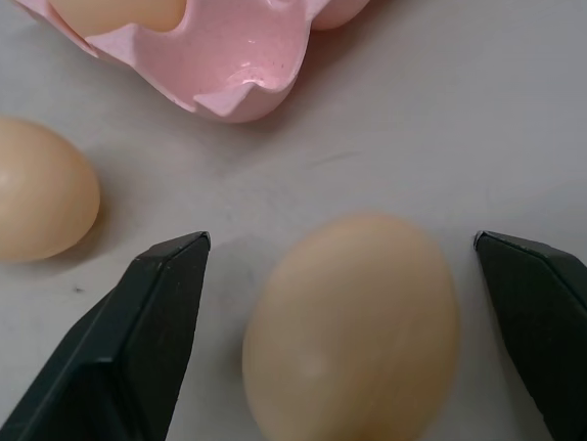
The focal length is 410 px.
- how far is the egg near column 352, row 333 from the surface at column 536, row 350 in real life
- 3.8cm.
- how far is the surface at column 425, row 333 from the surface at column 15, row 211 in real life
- 10.1cm.
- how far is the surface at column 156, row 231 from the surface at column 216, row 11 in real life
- 7.3cm.
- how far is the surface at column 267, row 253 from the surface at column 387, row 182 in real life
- 4.0cm.
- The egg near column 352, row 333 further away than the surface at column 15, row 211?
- No.
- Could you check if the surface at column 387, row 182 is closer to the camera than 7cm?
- No.
